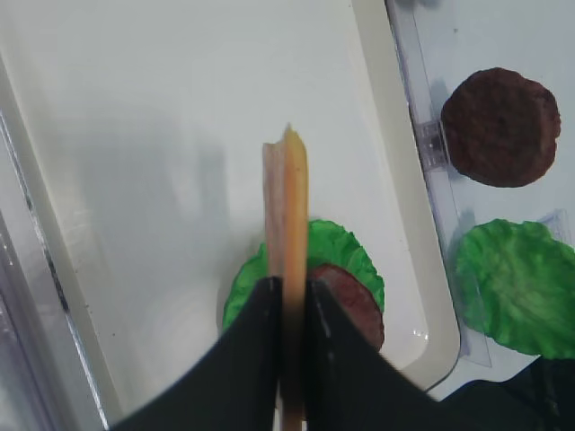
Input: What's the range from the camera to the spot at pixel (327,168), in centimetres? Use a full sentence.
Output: Relative to the camera, the spot at pixel (327,168) sits at a depth of 31.6 centimetres.
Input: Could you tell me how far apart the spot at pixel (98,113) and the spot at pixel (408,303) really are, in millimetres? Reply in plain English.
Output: Straight-line distance, the spot at pixel (98,113) to the spot at pixel (408,303): 263 millimetres.
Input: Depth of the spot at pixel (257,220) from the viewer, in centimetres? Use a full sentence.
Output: The spot at pixel (257,220) appears at a camera distance of 29.0 centimetres.
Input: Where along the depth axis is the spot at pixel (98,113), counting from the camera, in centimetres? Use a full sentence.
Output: Relative to the camera, the spot at pixel (98,113) sits at a depth of 24.7 centimetres.
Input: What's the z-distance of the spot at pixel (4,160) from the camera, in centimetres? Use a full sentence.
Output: Looking through the camera, the spot at pixel (4,160) is about 22.3 centimetres away.
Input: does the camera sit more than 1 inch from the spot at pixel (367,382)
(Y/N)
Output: Y
